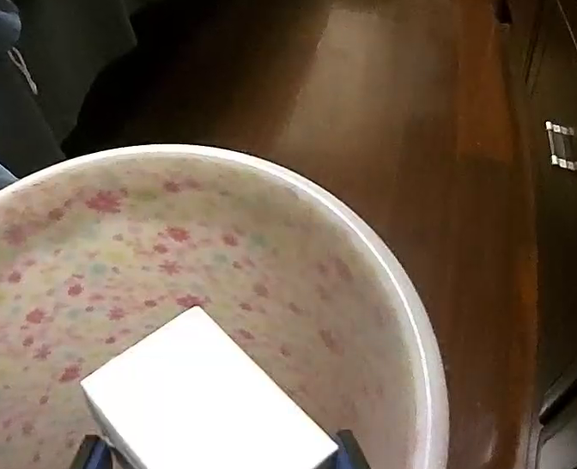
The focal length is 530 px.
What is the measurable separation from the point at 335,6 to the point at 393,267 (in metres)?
1.153

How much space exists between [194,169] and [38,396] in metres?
0.160

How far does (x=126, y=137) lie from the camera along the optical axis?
0.868 m

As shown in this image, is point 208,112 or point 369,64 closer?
point 208,112

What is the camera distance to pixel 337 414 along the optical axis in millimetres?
265

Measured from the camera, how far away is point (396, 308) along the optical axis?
0.160 meters

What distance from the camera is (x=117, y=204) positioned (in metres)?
0.225

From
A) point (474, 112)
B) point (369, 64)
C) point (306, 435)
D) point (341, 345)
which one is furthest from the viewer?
point (369, 64)

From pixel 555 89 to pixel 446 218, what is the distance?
0.810ft

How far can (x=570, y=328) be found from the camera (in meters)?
0.472

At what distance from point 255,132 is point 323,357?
661 mm

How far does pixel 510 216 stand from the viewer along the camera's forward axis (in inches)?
29.25

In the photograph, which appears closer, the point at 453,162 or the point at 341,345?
the point at 341,345

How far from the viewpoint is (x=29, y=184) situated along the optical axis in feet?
0.667

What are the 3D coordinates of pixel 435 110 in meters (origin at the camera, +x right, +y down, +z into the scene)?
(0.264, -0.225, 0.904)

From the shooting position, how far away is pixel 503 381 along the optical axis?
1.901ft

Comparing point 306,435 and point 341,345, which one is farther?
point 341,345

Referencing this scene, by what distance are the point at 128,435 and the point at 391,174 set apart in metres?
0.737

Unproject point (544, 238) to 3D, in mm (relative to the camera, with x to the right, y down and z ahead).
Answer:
(341, -5, 645)

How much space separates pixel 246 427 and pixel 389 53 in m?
1.035

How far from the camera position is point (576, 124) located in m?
0.533

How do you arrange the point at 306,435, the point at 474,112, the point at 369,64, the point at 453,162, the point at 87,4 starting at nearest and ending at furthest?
the point at 306,435
the point at 87,4
the point at 453,162
the point at 474,112
the point at 369,64

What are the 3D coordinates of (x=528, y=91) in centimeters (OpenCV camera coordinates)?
(40.6, -25.0, 80.6)
